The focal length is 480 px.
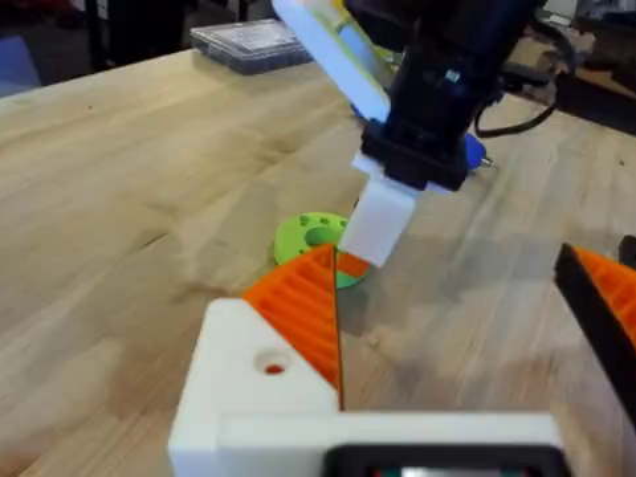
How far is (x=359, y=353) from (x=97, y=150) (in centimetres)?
36.0

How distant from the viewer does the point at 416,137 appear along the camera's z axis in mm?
293

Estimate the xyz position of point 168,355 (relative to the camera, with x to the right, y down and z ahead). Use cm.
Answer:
(-10.1, 8.0, 33.2)

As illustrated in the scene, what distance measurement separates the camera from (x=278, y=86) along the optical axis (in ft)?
2.453

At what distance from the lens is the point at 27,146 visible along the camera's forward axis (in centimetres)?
50.9

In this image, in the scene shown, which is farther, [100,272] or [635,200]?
[635,200]

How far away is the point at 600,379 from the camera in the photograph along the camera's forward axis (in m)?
0.373

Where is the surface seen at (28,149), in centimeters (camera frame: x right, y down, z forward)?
(-29.6, -9.1, 50.5)

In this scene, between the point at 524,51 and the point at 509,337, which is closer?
the point at 509,337

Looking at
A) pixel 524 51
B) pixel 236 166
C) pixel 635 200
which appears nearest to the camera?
pixel 236 166

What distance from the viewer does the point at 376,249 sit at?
1.086 ft

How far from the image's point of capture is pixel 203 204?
47.7 cm

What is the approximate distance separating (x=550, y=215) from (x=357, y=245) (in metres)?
0.347

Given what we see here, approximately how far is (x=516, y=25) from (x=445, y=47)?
0.038 metres

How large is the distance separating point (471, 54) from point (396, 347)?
213mm

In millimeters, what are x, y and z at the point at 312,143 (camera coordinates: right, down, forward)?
(-7, -121, 617)

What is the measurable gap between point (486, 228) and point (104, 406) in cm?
40.5

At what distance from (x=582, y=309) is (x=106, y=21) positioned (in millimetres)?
3070

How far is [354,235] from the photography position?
0.330 metres

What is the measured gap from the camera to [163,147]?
0.550 metres

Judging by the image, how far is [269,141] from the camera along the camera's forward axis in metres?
0.602

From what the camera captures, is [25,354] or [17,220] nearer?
[25,354]

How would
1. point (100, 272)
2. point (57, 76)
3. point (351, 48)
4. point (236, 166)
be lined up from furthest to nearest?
1. point (57, 76)
2. point (236, 166)
3. point (100, 272)
4. point (351, 48)
